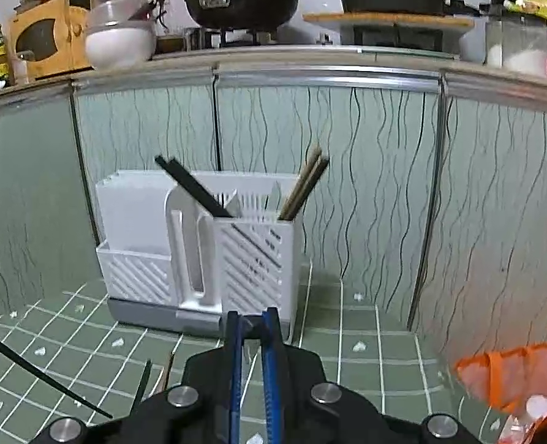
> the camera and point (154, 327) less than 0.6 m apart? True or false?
True
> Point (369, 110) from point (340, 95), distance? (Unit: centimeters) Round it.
6
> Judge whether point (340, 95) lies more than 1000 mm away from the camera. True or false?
False
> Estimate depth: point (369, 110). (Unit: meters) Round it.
0.64
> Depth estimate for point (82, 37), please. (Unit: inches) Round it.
40
